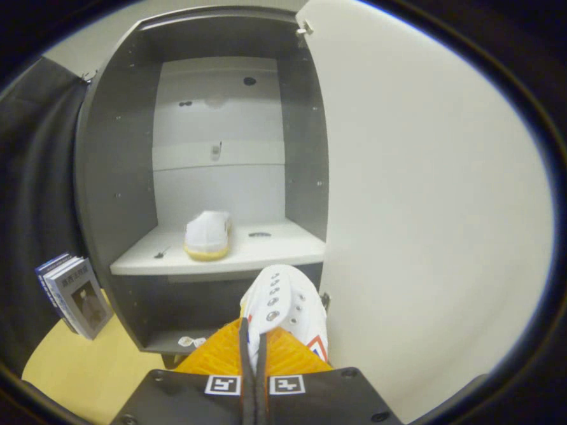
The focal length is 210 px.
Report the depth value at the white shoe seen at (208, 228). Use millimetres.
Looks like 258 mm.

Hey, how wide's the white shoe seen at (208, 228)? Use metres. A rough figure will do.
The white shoe seen at (208, 228): about 0.06 m.

